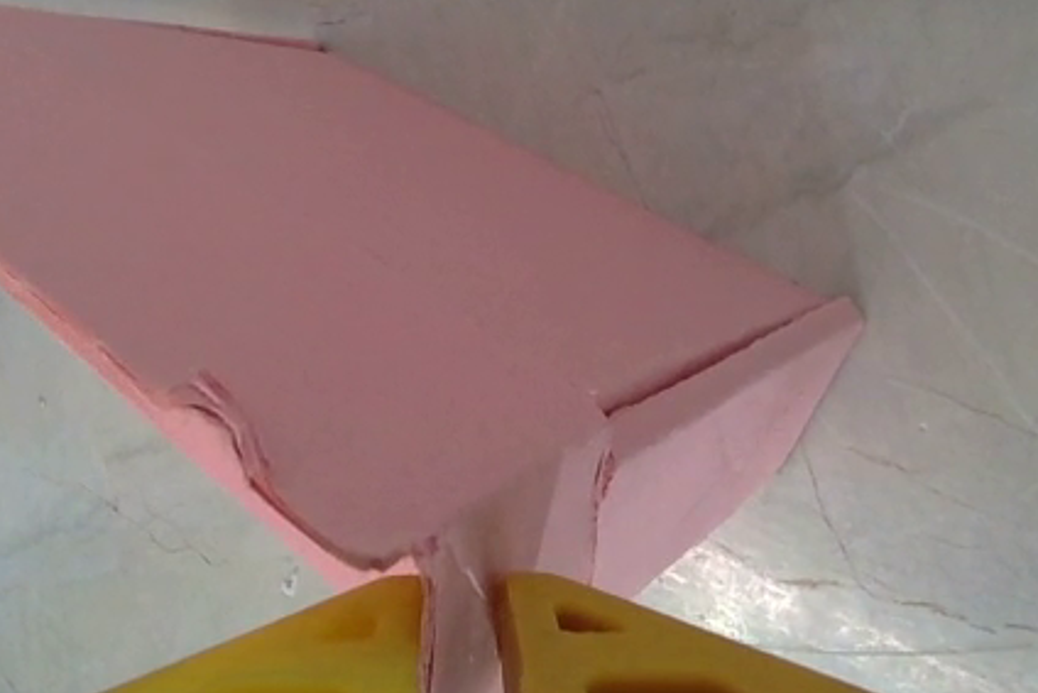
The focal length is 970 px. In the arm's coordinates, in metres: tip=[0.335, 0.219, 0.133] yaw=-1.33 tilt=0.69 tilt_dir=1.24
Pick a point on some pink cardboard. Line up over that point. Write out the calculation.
Pink cardboard: pixel (446, 358)
Going straight down, the gripper lands at: (464, 628)
Offset right in the picture ≈ -0.009 m
Offset up in the picture ≈ 0.024 m
Picture right, in the arm's axes = (cos(yaw), sin(yaw)) = (cos(-1.33), sin(-1.33)) = (0.238, -0.971)
Picture up, in the arm's axes = (-sin(yaw), cos(yaw)) = (0.971, 0.238)
Move = offset right × picture right + offset up × picture up = -0.009 × (0.238, -0.971) + 0.024 × (0.971, 0.238) = (0.021, 0.014) m
Target = tip + move = (0.335, 0.219) + (0.021, 0.014) = (0.356, 0.233) m
Length of the move = √(0.021² + 0.014²) = 0.025 m
Already lined up (within 0.02 m)? 0.025 ≥ 0.02, so no
